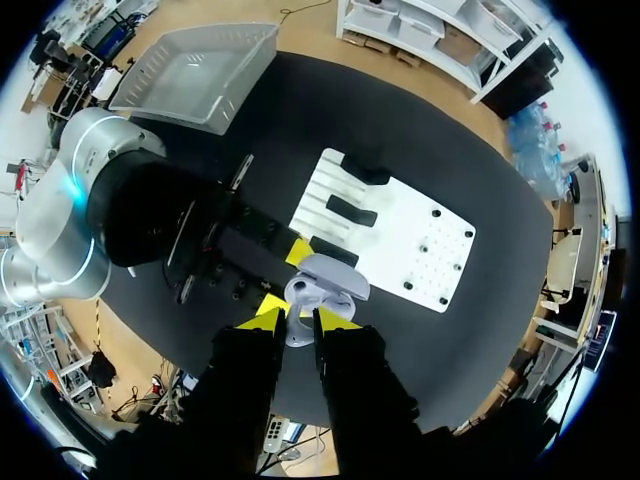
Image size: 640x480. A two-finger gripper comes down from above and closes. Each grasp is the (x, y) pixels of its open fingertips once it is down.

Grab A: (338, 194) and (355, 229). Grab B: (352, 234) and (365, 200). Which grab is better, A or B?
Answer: B

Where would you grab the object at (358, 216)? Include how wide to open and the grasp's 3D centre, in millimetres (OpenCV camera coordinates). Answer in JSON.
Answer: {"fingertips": [[342, 226], [354, 198]], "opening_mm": 42, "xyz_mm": [57, -29, 287]}

